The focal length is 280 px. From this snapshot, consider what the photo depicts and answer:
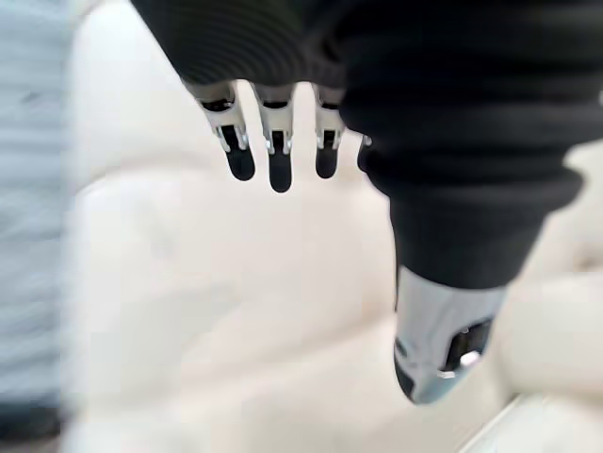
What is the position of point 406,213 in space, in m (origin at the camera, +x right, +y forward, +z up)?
(0.022, 0.065, 0.005)

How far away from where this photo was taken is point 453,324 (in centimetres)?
7.0

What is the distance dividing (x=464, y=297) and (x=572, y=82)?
44mm

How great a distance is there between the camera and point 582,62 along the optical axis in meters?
0.04

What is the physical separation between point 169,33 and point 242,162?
0.355ft

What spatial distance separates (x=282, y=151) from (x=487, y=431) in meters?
0.53

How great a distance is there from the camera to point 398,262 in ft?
0.25

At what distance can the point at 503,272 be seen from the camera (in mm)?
62

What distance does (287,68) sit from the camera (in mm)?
70

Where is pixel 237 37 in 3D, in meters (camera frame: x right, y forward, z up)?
(-0.016, 0.064, 0.043)

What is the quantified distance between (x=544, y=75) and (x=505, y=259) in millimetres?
34

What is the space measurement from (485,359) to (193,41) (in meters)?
0.60

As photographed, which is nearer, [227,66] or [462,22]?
[462,22]

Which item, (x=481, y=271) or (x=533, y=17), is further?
(x=481, y=271)

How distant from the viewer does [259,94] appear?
0.12 meters

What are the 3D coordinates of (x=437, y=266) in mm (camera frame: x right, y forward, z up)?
(29, 65, -7)

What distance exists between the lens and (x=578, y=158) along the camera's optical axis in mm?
508

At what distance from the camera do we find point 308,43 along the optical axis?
0.199 ft

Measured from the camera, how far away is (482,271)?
62 mm

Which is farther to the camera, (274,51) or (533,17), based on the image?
(274,51)
